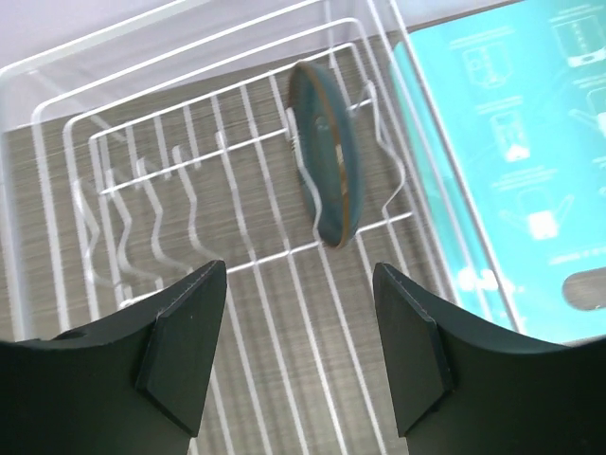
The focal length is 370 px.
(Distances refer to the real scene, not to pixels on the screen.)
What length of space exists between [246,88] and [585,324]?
1.201 ft

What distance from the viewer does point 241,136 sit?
366 mm

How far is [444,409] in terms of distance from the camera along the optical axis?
7.5 centimetres

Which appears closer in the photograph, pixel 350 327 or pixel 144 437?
pixel 144 437

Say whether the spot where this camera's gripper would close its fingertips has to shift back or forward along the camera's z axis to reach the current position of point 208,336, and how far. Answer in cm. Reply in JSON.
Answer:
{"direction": "back", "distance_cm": 2.5}

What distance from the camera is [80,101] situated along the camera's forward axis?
0.38 metres

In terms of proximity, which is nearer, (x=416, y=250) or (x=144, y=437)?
(x=144, y=437)

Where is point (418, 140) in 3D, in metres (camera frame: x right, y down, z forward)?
(0.104, -0.079, 0.338)

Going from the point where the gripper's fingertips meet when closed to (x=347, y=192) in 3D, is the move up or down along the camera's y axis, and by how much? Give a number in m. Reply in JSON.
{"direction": "up", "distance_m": 0.038}

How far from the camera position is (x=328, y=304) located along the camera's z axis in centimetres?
32.8

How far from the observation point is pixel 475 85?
0.34m

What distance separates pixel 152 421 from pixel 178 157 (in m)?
0.33

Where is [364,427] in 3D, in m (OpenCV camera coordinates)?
(0.050, 0.168, 0.307)

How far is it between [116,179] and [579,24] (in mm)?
464

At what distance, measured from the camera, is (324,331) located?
0.33 m

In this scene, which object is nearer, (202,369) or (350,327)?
(202,369)

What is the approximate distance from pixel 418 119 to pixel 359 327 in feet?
0.64

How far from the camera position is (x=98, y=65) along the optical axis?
13.14 inches

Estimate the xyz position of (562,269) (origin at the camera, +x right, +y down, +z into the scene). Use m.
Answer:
(0.213, 0.035, 0.302)

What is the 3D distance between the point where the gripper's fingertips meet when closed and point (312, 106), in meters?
0.16

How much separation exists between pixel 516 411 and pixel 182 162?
1.192 ft

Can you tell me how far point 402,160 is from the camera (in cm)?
33.8

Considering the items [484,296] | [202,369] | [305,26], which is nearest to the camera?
[202,369]

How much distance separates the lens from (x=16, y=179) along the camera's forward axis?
1.303 ft

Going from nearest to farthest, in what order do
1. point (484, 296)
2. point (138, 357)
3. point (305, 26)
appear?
point (138, 357) < point (484, 296) < point (305, 26)

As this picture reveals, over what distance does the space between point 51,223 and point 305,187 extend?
26.9 centimetres

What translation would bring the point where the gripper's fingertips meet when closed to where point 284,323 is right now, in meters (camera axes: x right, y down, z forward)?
(-0.015, 0.068, 0.181)
